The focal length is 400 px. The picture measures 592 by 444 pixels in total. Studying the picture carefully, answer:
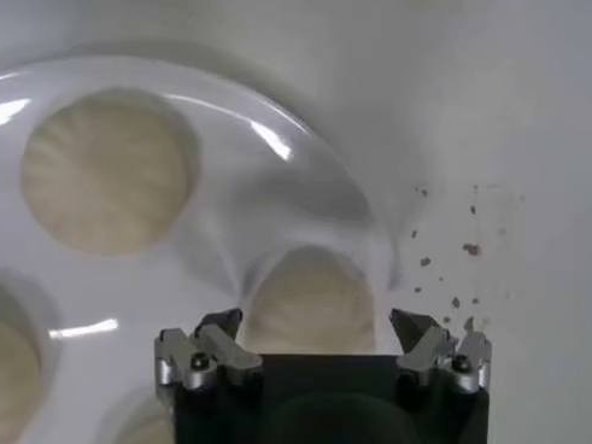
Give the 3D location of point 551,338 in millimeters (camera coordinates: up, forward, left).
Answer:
(-88, 299, -194)

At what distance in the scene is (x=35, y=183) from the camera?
0.206 meters

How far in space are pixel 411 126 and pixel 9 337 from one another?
0.876ft

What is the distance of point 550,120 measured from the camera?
0.305 metres

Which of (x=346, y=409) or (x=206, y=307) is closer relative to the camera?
(x=346, y=409)

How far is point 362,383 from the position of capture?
14.8 centimetres

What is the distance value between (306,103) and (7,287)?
0.658ft

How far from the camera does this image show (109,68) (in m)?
0.215

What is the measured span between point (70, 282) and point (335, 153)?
0.170 m

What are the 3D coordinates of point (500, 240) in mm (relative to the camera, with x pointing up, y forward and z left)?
(-14, 291, -150)

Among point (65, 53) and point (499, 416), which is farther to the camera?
point (499, 416)

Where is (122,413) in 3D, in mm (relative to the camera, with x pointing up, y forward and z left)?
(-108, 225, 99)

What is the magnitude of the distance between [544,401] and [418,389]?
0.719 feet

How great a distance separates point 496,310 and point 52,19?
0.340 meters

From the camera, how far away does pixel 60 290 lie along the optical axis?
0.218m

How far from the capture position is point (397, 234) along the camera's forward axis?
10.72 inches

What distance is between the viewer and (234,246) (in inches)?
9.52

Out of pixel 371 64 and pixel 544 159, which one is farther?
pixel 544 159

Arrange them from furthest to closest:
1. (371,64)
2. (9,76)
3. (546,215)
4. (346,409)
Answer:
(546,215), (371,64), (9,76), (346,409)

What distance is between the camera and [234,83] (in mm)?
231

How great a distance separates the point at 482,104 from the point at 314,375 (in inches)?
9.42

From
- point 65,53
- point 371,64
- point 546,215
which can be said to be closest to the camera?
point 65,53

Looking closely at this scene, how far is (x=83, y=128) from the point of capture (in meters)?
0.209
